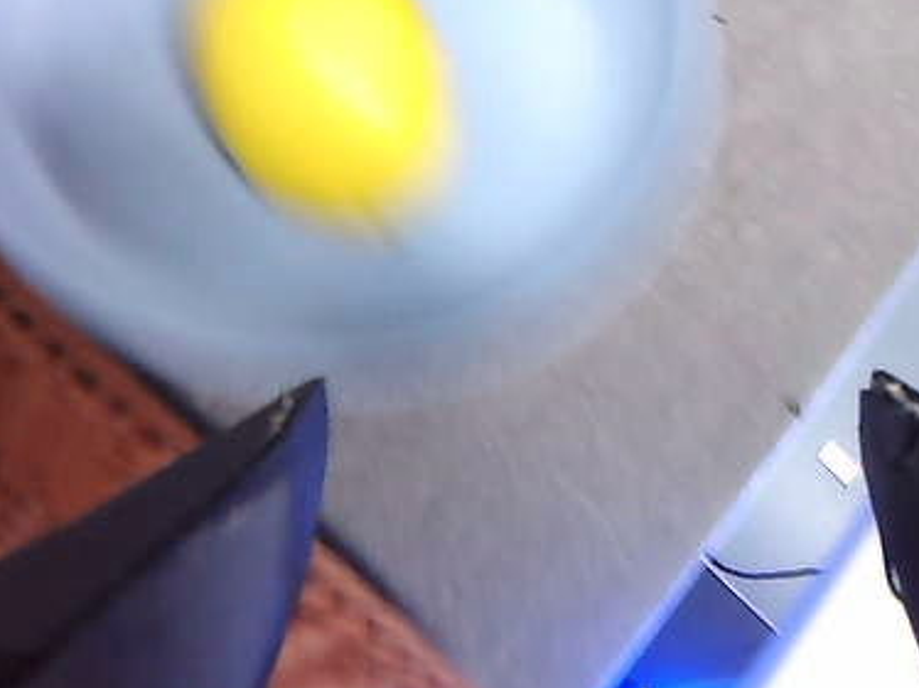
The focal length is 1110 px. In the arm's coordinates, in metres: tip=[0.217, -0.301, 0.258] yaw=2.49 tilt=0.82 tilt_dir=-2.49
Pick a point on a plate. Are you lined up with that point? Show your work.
Plate: pixel (534, 67)
Spot straight below the gripper: (388, 590)
Offset right in the picture ≈ 0.022 m
Offset up in the picture ≈ 0.135 m
Picture right, in the arm's axes = (cos(yaw), sin(yaw)) = (cos(2.49), sin(2.49)) = (-0.795, 0.606)
Picture up, in the arm's axes = (-sin(yaw), cos(yaw)) = (-0.606, -0.795)
Move = offset right × picture right + offset up × picture up = 0.022 × (-0.795, 0.606) + 0.135 × (-0.606, -0.795) = (-0.099, -0.094) m
New position = tip + move = (0.217, -0.301) + (-0.099, -0.094) = (0.118, -0.395) m
Distance to move = √((-0.099)² + (-0.094)²) = 0.137 m
Lined up (within 0.02 m)? 0.137 ≥ 0.02, so no
